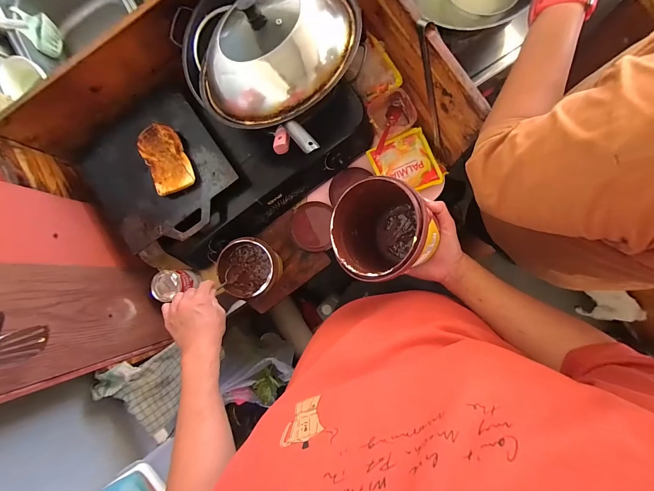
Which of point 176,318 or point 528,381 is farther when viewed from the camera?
point 176,318

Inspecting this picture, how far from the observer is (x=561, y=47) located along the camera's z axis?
1.237 ft

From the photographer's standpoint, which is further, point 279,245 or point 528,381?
point 279,245

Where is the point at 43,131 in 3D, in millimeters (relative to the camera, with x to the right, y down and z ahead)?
(-629, -252, 656)

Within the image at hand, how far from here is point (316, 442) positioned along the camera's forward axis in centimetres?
25.2

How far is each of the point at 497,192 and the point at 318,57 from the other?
1.276 ft

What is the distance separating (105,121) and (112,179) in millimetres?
182

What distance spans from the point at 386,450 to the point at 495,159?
0.350 metres

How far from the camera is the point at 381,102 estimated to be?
0.717m

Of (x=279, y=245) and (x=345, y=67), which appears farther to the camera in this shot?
(x=279, y=245)

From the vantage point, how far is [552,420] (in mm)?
196

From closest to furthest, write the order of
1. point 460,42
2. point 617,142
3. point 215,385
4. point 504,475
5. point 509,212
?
point 504,475 < point 617,142 < point 509,212 < point 215,385 < point 460,42

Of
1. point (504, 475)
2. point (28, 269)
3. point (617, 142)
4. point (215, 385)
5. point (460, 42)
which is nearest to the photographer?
point (504, 475)

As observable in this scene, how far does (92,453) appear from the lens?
57.2cm

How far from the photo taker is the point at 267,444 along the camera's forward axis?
0.274 m

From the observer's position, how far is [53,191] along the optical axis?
2.136 feet

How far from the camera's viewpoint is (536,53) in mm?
387

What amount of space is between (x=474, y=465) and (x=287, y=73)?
2.005ft

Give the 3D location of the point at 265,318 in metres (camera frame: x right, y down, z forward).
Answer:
(-0.265, 0.316, 1.279)

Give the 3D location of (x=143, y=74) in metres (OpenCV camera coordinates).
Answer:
(-0.420, -0.390, 0.677)

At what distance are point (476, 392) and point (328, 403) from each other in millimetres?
132

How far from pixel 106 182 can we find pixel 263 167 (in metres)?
0.352

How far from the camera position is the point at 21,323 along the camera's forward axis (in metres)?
0.450
